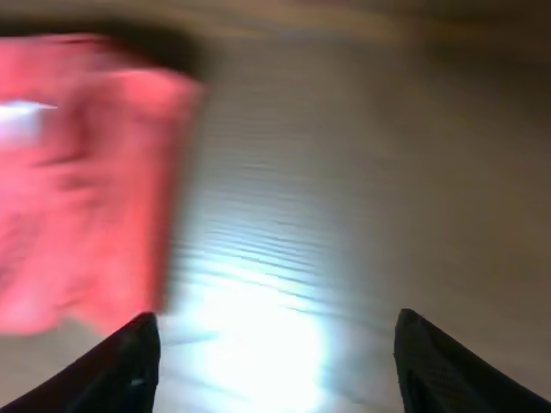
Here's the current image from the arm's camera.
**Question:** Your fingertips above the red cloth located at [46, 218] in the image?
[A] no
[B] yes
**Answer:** A

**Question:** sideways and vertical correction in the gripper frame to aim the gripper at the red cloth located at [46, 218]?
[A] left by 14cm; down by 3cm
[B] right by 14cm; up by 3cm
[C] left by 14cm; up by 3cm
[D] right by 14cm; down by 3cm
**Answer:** A

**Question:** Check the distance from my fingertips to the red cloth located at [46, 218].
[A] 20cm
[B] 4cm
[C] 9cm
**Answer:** A

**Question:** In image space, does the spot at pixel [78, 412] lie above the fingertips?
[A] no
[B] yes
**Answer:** A

